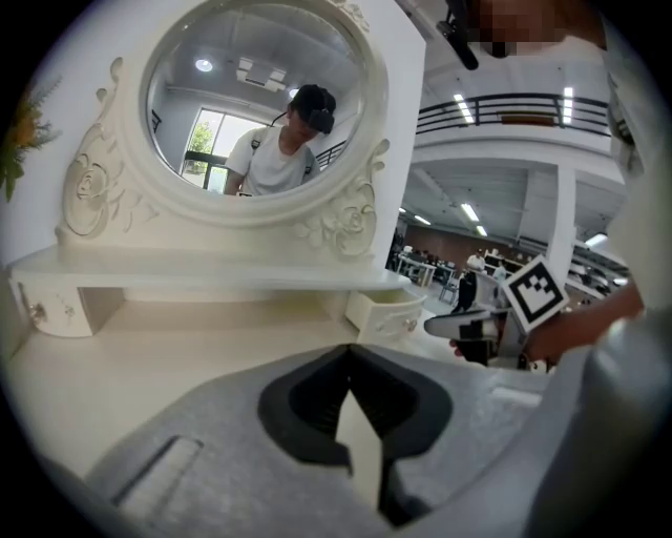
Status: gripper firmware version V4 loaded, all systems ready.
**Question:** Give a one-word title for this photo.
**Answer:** Vanity

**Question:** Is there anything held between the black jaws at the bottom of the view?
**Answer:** No, nothing

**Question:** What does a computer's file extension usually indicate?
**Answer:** The file's type

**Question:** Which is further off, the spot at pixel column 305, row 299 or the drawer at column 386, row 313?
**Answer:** the spot at pixel column 305, row 299

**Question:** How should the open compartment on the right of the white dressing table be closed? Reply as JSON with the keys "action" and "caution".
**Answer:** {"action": "push the front gently straight back", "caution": "keep fingers clear of the edges"}

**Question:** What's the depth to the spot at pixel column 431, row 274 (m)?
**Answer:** about 4.56 meters

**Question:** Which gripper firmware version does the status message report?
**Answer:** The gripper firmware version is V4.

